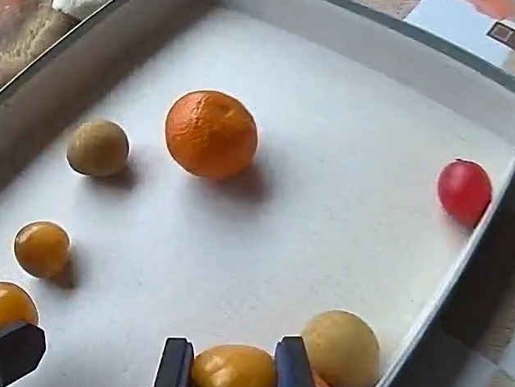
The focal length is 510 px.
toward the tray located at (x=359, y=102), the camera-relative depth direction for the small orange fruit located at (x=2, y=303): farther
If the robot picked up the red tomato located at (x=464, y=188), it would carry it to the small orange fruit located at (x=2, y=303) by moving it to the left in the frame.
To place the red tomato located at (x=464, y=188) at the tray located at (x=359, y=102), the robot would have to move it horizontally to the left in the image.
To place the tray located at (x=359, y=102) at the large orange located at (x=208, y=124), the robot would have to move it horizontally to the left in the image.
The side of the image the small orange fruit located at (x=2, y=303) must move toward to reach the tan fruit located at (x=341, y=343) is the right.
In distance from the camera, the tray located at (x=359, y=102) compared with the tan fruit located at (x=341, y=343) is farther.
